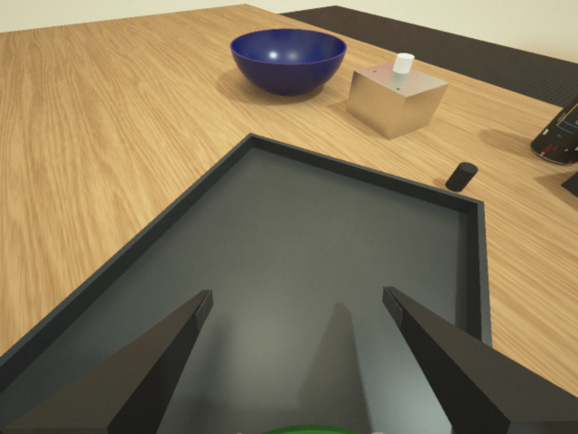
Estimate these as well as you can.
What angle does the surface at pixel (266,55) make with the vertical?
~37 deg.
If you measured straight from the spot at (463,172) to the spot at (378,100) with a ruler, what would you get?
~14.5 centimeters.
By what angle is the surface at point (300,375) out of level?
~0 deg.
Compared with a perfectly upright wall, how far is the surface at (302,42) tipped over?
~21 deg.
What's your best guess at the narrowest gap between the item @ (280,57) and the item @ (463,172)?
~22.9 centimeters.
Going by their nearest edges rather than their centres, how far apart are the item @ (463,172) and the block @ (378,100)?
~9.5 centimeters.
